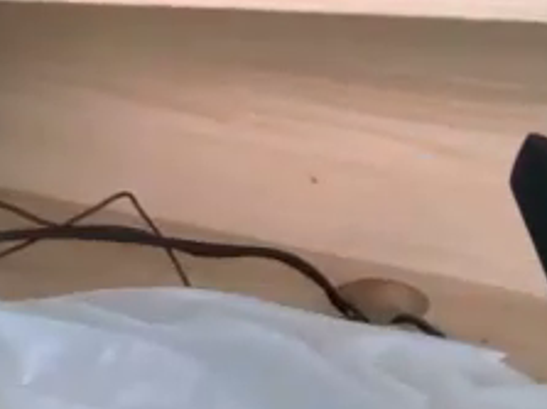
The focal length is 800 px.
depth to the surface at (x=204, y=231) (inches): 20.3
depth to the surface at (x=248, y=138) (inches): 18.9
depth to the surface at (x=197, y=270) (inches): 18.7
